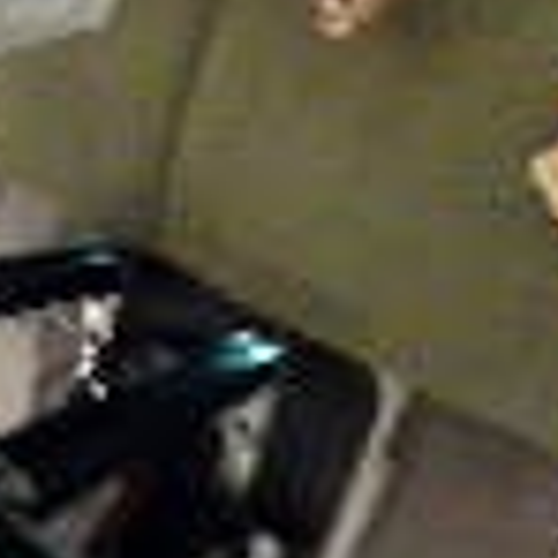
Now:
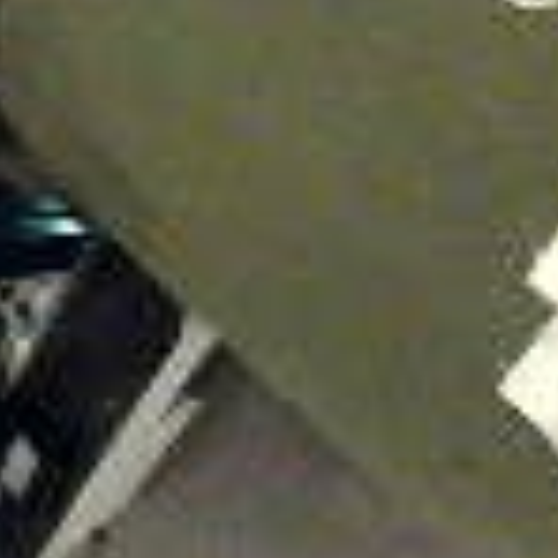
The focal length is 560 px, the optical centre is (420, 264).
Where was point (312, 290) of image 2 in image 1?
[505, 334]
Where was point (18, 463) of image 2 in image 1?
[263, 555]
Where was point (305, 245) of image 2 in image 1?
[490, 303]
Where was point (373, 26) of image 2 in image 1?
[493, 134]
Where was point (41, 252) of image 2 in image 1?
[258, 371]
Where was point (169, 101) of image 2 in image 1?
[353, 228]
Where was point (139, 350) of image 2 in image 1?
[352, 428]
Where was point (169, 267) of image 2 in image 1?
[386, 350]
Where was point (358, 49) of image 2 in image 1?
[488, 153]
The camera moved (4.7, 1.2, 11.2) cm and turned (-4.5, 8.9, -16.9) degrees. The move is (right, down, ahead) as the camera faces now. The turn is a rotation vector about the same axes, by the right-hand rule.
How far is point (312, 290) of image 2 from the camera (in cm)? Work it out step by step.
Match in image 1: (505, 334)
Lens distortion: small
With the camera's turn undone = (505, 334) rotated by (4.5, -8.9, 16.9) degrees = (401, 298)
Parallax in x = 401 − 312 = 89 px
Pixels from centre = 401 − 420 = -19 px
Depth = (focal length × move right − pixels from centre × move ahead) ÷ parallax = (560 × 4.7 − (-19) × 11.2) ÷ 89 = (2632 − (-212.8)) ÷ 89 = 2844.8 ÷ 89 = 32.0 cm
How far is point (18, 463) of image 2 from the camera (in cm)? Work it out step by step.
Match in image 1: (263, 555)
Lens distortion: too large to triangulate
Estimated depth ≈ 48.6 cm
